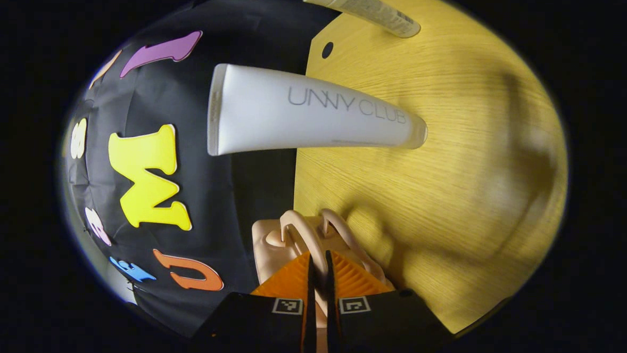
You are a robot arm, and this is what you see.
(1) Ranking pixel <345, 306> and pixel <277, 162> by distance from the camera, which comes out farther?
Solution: Pixel <277, 162>
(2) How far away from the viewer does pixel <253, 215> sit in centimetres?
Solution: About 47.1 centimetres
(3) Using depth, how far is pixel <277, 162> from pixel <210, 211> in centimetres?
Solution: About 26.3 centimetres
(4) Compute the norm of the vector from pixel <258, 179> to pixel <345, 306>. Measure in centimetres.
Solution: About 42.5 centimetres
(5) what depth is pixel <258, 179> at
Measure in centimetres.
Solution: About 44.2 centimetres
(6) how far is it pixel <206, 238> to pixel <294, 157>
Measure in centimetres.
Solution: About 42.2 centimetres
